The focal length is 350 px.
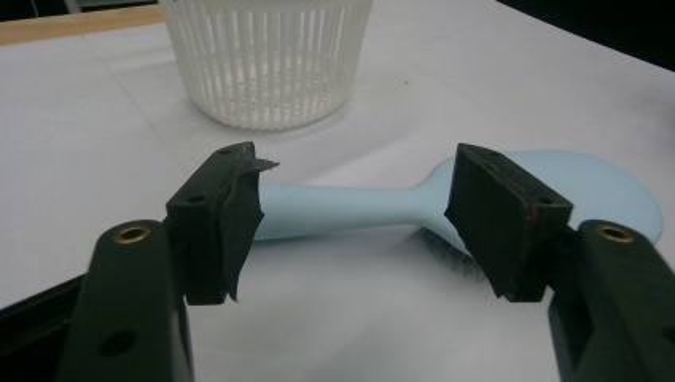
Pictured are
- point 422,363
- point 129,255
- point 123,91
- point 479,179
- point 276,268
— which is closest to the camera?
point 129,255

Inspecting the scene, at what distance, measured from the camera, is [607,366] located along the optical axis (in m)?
0.06

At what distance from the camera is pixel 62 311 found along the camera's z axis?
65mm

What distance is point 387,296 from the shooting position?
0.17 m

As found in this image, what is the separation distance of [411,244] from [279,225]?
0.248 feet

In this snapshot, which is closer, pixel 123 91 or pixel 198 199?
pixel 198 199

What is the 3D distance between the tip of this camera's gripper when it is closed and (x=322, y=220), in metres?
0.07

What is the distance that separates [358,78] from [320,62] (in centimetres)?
10.0

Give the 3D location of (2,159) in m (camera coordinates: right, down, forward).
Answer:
(-0.193, -0.018, 0.198)

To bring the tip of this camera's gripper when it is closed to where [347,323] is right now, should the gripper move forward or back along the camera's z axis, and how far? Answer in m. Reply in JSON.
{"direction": "forward", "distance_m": 0.050}

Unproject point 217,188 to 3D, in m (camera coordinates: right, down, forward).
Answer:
(-0.028, -0.001, 0.080)

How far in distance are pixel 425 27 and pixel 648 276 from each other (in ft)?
1.36

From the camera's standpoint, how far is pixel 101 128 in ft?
0.74

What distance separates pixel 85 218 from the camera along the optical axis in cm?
17.8

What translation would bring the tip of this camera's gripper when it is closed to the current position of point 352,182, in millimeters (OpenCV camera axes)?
(5, -1, 113)

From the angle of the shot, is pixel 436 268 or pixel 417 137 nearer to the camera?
pixel 436 268

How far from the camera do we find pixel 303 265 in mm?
176

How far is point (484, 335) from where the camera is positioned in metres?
0.16

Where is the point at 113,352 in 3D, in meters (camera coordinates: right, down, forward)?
(-0.033, 0.024, 0.051)

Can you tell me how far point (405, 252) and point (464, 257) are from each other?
0.03 metres

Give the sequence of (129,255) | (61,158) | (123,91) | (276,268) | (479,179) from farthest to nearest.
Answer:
1. (123,91)
2. (61,158)
3. (276,268)
4. (479,179)
5. (129,255)

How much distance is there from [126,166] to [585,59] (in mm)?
492

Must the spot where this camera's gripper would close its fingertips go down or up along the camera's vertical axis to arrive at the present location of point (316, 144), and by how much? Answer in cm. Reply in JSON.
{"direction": "up", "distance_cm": 2.8}

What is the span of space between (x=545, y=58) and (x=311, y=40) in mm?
333

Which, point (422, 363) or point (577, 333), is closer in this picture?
point (577, 333)

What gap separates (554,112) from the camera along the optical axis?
316 millimetres

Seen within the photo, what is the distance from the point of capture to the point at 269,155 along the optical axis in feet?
0.75
